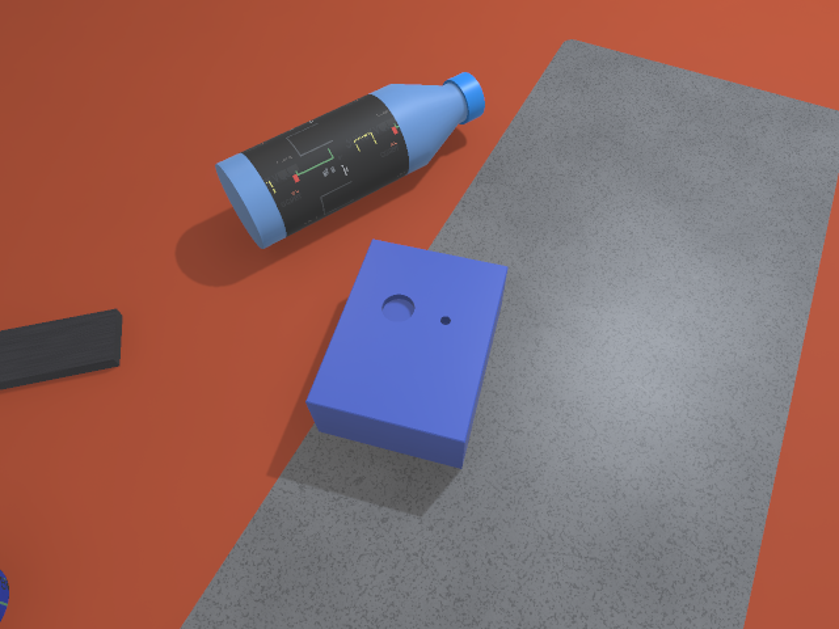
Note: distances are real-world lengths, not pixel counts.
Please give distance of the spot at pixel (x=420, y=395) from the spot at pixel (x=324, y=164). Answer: 14.8 cm
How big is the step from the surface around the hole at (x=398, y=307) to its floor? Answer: 0.4 cm
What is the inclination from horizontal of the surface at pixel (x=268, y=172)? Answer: 23 deg
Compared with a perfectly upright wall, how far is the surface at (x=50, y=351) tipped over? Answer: 90 deg
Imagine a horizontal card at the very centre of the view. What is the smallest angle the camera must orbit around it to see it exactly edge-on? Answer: 58 deg
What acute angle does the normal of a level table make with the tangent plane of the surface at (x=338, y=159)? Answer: 45 deg
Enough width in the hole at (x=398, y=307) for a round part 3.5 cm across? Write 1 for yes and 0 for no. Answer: 0
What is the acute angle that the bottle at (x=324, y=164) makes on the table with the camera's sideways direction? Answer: 35 deg
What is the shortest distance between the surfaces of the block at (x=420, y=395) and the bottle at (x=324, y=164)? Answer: 4.6 cm
